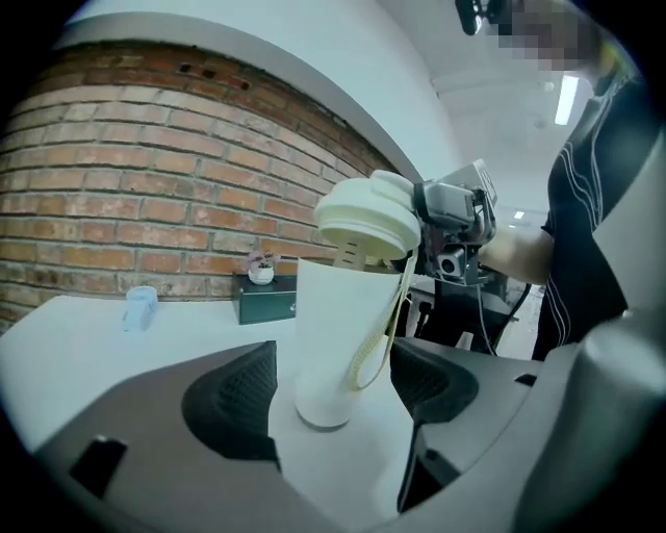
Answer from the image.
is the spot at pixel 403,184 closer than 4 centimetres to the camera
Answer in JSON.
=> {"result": false}
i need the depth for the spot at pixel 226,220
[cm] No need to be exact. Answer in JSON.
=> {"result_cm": 34}
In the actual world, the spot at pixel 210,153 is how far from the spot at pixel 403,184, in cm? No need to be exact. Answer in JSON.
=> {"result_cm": 45}
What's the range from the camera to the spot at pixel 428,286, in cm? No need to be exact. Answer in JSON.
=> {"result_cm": 102}
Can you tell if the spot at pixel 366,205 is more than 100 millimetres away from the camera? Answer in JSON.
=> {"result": false}
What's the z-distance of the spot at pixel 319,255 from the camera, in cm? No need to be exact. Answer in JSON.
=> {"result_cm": 56}
